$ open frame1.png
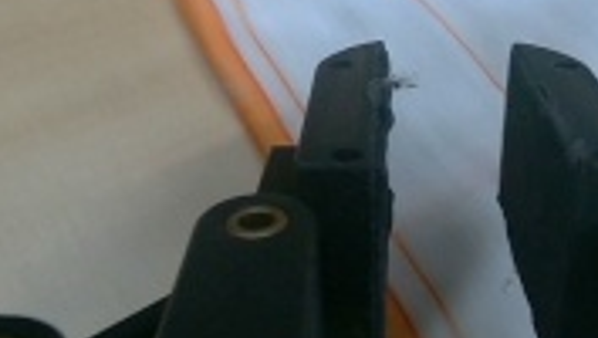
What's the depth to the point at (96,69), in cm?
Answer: roughly 15.6 centimeters
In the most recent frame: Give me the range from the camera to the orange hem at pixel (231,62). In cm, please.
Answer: roughly 15.4 centimeters
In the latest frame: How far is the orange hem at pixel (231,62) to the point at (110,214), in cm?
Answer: roughly 3.9 centimeters
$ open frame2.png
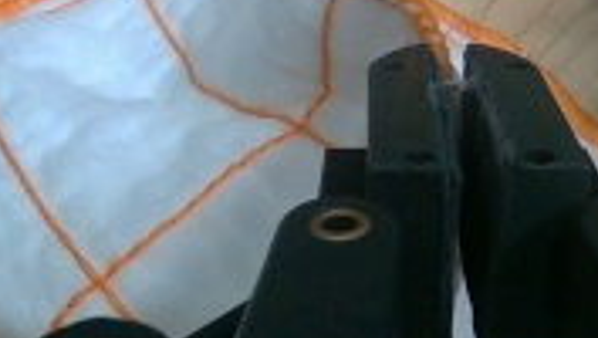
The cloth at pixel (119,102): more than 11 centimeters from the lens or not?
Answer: yes
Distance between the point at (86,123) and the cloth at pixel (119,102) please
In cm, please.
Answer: roughly 1.0 centimeters
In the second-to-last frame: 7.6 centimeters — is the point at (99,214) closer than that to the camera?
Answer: no
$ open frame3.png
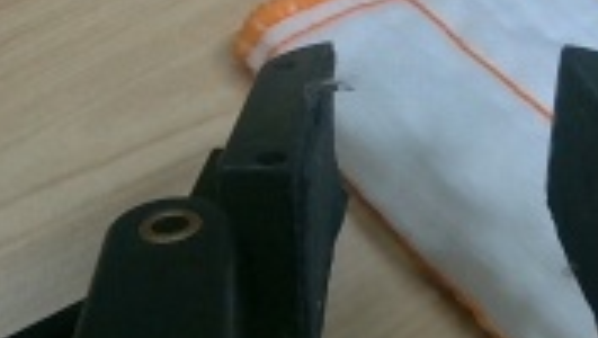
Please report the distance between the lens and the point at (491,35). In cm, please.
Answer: roughly 16.0 centimeters
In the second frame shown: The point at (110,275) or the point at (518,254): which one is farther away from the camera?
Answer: the point at (110,275)
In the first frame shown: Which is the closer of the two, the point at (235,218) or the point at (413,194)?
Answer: the point at (235,218)
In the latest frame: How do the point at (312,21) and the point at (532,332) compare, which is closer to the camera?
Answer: the point at (532,332)
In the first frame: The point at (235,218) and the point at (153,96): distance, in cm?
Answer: roughly 8.4 centimeters
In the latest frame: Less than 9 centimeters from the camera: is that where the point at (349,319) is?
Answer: no
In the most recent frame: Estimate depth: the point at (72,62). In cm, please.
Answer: roughly 16.7 centimeters
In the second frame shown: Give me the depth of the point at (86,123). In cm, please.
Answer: roughly 18.1 centimeters
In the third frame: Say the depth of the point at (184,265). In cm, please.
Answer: roughly 6.7 centimeters
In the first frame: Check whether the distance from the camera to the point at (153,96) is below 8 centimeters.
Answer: no
